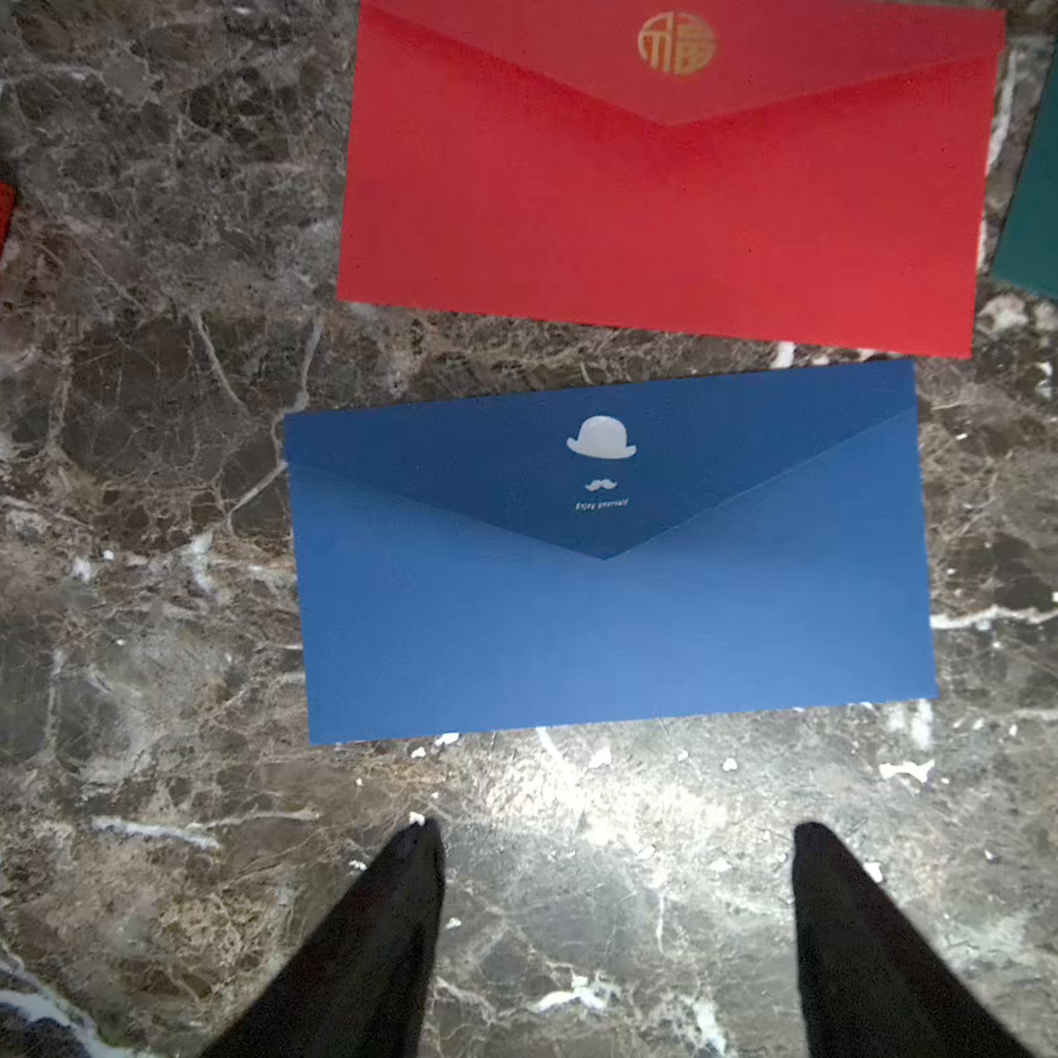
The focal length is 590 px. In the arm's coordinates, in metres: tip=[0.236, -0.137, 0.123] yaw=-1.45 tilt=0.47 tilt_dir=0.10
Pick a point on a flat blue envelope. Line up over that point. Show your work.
Flat blue envelope: at (613, 623)
Where the gripper would land: (599, 667)
Offset right in the picture ≈ 0.005 m
Offset up in the picture ≈ 0.015 m
Picture right, in the arm's axes = (cos(yaw), sin(yaw)) = (cos(-1.45), sin(-1.45)) = (0.121, -0.993)
Picture up, in the arm's axes = (-sin(yaw), cos(yaw)) = (0.993, 0.121)
Move = offset right × picture right + offset up × picture up = 0.005 × (0.121, -0.993) + 0.015 × (0.993, 0.121) = (0.015, -0.003) m
New position = tip + move = (0.236, -0.137) + (0.015, -0.003) = (0.251, -0.140) m
Length of the move = √(0.015² + (-0.003)²) = 0.015 m
Lined up before the move (within 0.02 m)? 0.015 < 0.02, so yes
